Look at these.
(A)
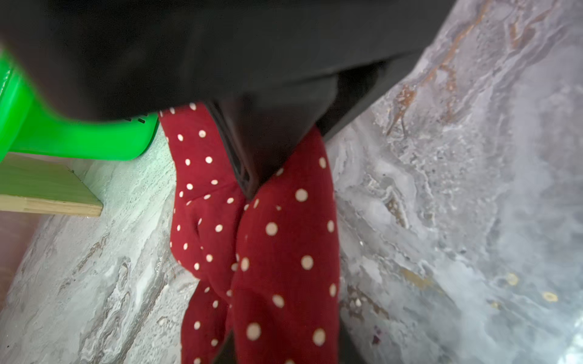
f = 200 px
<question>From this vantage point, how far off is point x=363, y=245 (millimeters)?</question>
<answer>101 mm.</answer>
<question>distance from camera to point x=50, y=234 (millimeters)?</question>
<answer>314 mm.</answer>
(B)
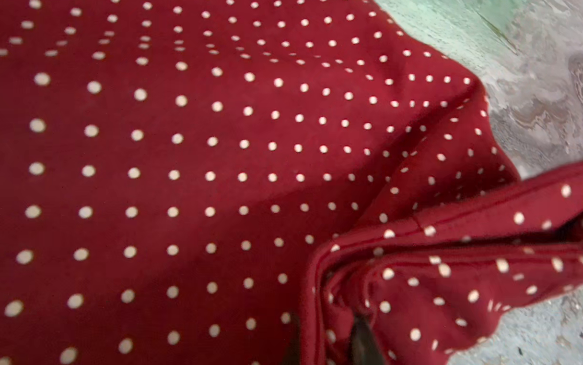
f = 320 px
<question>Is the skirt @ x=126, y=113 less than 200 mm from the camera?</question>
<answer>Yes.</answer>
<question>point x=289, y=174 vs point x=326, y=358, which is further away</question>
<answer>Point x=289, y=174.</answer>
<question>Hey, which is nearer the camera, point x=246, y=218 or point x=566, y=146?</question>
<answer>Point x=246, y=218.</answer>
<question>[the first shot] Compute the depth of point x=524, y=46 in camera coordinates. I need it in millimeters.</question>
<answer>88 mm.</answer>
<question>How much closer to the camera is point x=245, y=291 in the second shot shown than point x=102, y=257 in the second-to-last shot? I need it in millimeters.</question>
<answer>106 mm.</answer>
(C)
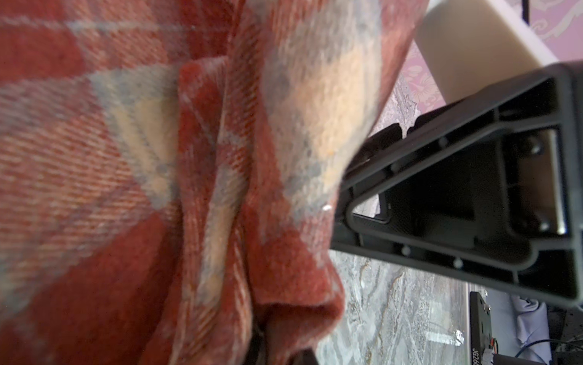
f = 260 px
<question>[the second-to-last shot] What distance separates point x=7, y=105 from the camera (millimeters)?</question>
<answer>103 mm.</answer>
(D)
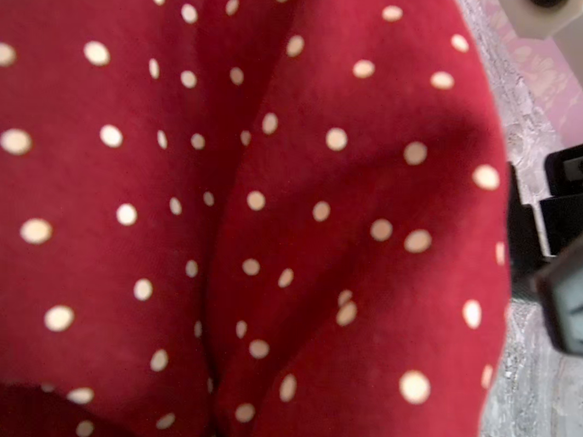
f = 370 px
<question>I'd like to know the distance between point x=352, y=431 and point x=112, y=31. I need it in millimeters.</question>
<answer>77 mm.</answer>
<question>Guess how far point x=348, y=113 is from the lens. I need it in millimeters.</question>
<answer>67 mm.</answer>
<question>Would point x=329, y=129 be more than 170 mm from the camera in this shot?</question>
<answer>No.</answer>
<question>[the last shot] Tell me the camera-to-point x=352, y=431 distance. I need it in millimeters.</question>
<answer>51 mm.</answer>
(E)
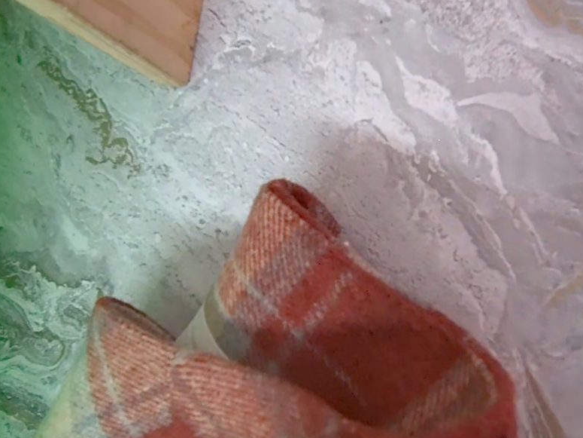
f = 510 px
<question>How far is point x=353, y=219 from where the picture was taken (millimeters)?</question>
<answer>197 mm.</answer>
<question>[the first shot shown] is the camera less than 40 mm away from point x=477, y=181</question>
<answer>No.</answer>
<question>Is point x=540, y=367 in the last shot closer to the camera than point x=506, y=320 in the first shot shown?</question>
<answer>No.</answer>
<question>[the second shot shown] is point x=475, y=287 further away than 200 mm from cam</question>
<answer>No.</answer>
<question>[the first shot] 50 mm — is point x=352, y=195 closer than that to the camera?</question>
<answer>No.</answer>
